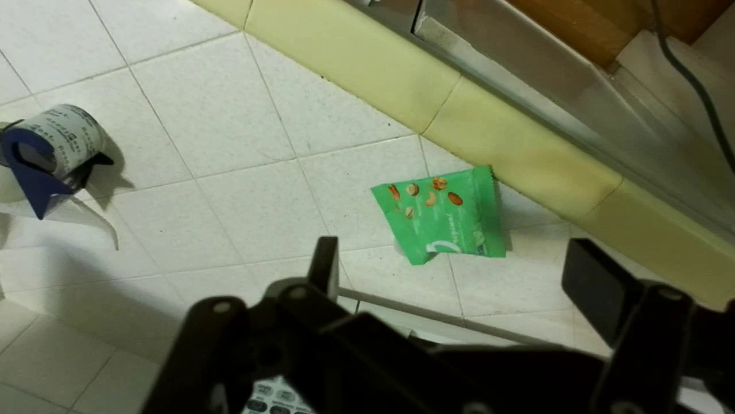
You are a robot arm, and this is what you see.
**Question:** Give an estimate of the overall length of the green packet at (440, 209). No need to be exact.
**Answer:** Maybe 10cm.

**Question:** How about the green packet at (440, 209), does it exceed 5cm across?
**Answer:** Yes

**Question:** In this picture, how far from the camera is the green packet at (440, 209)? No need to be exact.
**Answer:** 36cm or so.

